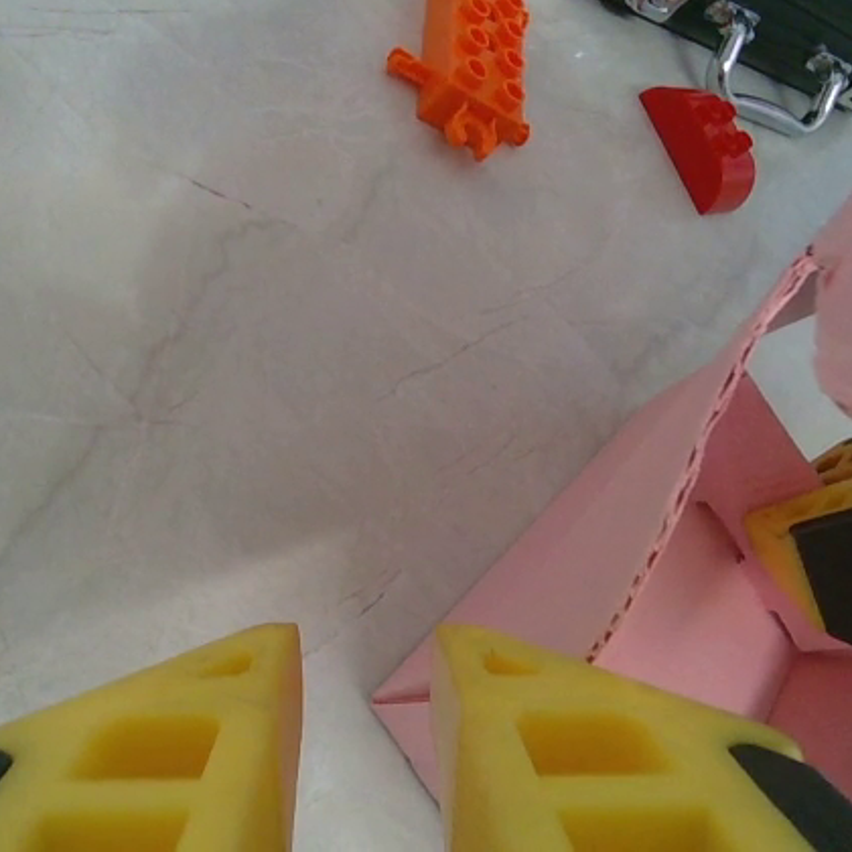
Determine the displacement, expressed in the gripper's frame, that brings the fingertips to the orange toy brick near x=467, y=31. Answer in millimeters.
36 mm to the right, 57 mm up and 223 mm forward
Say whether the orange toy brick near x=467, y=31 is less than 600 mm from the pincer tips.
Yes
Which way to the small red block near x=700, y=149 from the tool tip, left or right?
Right
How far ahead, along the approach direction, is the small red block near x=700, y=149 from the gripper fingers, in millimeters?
287 mm
